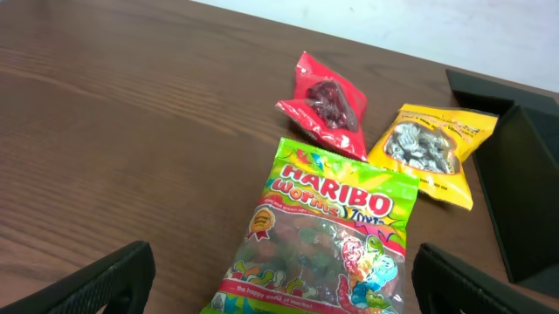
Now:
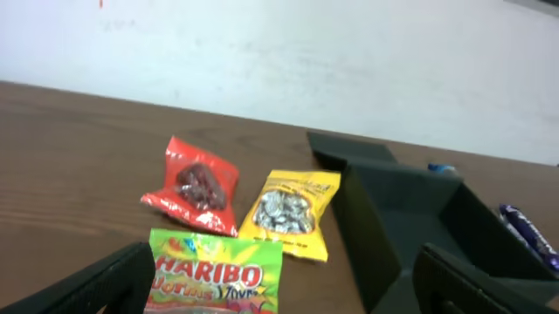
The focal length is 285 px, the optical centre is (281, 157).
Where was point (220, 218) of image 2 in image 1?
[350, 140]
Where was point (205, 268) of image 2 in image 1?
[331, 185]
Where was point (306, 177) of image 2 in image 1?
[449, 115]
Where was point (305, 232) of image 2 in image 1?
[446, 173]
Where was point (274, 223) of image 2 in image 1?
[409, 157]
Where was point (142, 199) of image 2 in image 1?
[277, 105]
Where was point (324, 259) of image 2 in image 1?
[467, 207]
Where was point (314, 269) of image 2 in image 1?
[446, 215]
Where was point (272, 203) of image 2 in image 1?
[408, 136]
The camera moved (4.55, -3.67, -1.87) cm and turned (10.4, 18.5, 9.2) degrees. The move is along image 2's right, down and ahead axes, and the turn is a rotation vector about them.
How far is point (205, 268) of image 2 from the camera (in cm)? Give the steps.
Same point in image 1: (331, 185)
Lens distortion: small
Without the rotation = (331, 185) rotated by (-10.4, -18.5, -9.2) degrees = (247, 237)
Parallax in x = 247 - 205 = 42 px
Pixels from centre = 247 - 281 = -34 px
Depth = (focal length × move right - pixels from centre × move ahead) / parallax = (285 × 4.55 - (-34) × (-1.87)) / 42 = (1296.75 - 63.58) / 42 = 1233.17 / 42 = 29.4 cm
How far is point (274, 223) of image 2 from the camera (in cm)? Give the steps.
Same point in image 1: (409, 157)
Lens distortion: small
Without the rotation = (409, 157) rotated by (-10.4, -18.5, -9.2) degrees = (313, 195)
Parallax in x = 313 - 274 = 39 px
Pixels from centre = 313 - 281 = 32 px
Depth = (focal length × move right - pixels from centre × move ahead) / parallax = (285 × 4.55 - 32 × (-1.87)) / 39 = (1296.75 - (-59.84)) / 39 = 1356.59 / 39 = 34.8 cm
